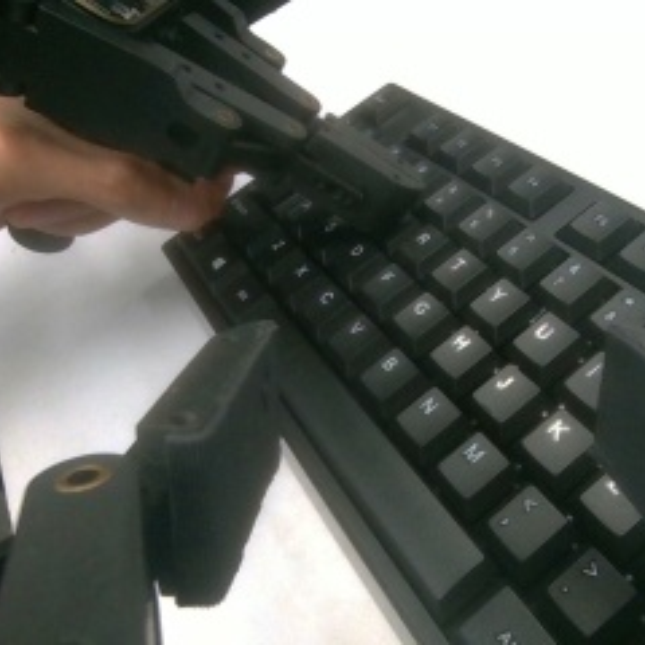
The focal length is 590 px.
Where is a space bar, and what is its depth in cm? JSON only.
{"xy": [431, 549], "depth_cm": 13.6}
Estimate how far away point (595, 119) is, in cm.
24.2
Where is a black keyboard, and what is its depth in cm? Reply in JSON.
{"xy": [452, 313], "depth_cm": 18.1}
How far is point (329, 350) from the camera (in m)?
0.184
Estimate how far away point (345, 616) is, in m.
0.151
